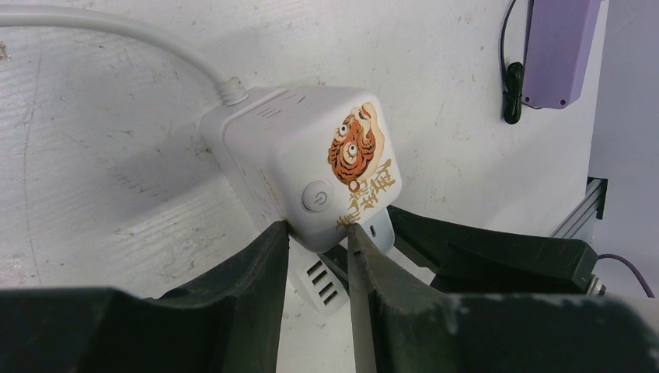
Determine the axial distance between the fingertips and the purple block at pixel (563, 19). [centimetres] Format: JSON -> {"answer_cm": 26.3}
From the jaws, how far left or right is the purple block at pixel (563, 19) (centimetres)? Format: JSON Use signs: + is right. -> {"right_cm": 23.7}
